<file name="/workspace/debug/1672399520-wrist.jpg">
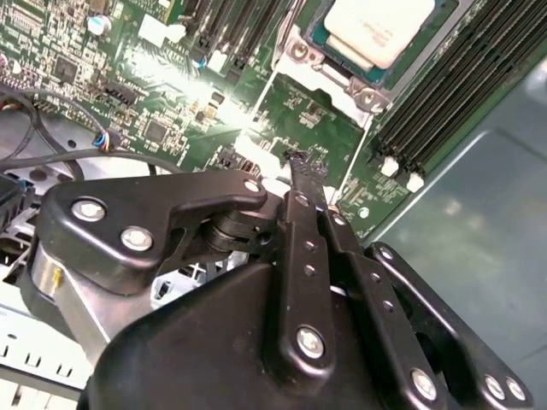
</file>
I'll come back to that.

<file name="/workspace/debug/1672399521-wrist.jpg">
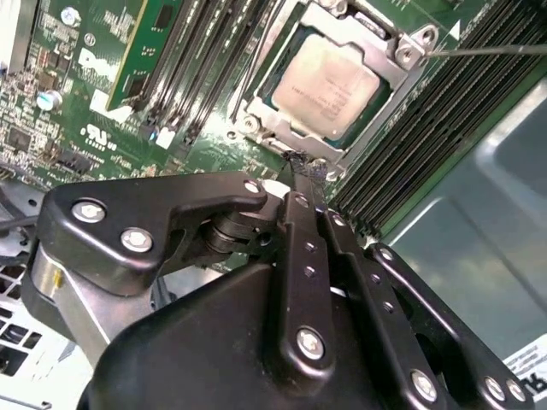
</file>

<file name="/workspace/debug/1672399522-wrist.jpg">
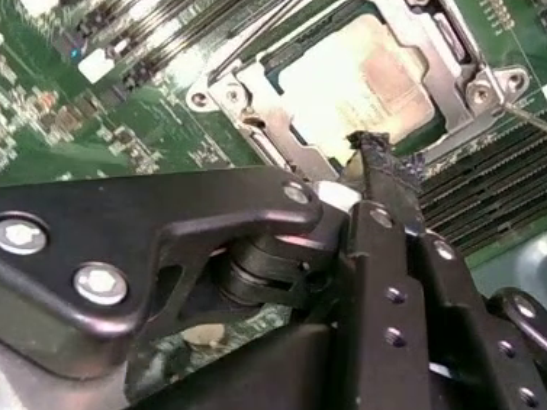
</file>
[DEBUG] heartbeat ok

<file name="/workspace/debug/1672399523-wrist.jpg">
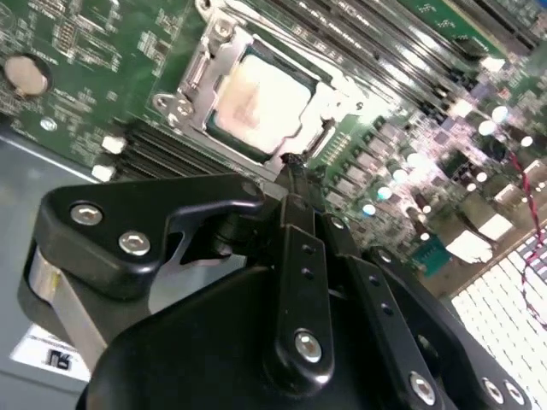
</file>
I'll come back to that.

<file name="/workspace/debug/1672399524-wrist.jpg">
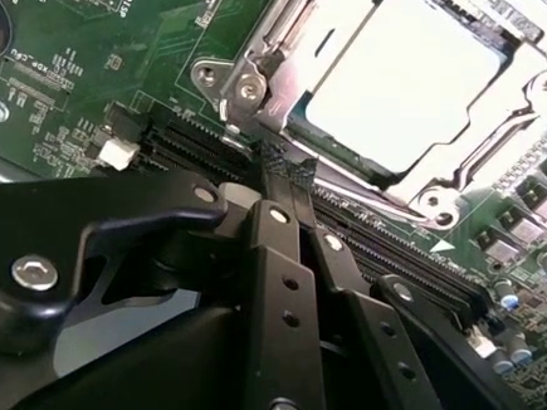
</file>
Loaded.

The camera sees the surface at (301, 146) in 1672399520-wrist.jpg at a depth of 0.21 m.
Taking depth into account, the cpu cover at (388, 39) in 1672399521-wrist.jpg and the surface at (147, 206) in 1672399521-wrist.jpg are 0.14 m apart.
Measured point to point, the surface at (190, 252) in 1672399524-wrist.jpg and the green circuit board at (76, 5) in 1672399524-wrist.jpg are 0.08 m apart.
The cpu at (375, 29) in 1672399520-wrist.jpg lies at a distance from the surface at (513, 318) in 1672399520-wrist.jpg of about 0.15 m.
